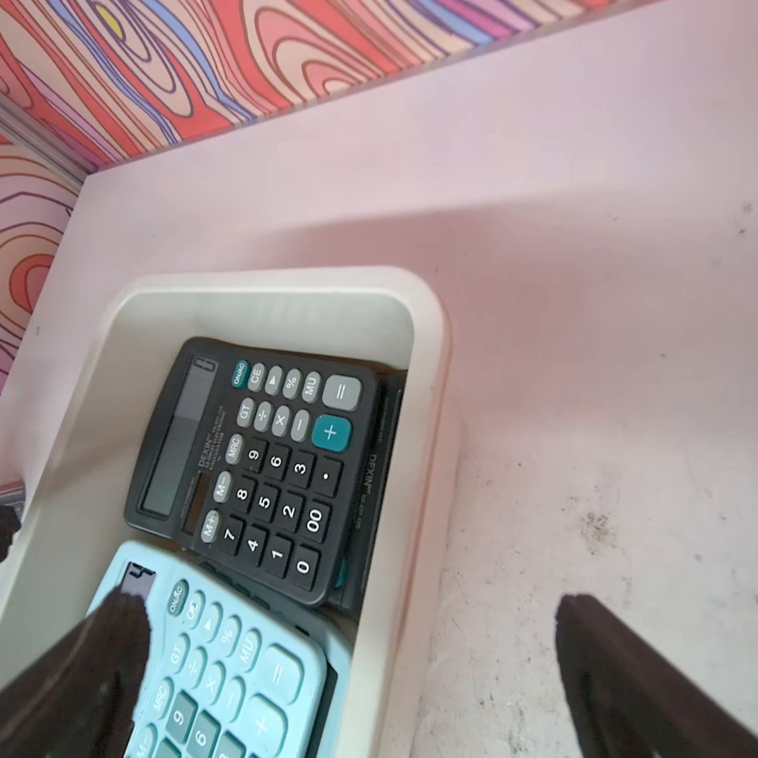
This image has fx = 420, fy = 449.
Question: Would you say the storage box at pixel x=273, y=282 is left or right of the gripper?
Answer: left

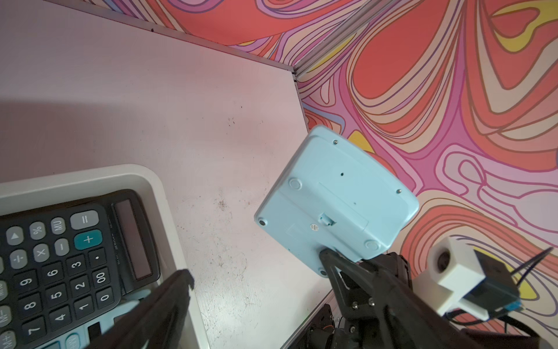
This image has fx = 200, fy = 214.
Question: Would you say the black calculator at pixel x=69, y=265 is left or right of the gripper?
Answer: left

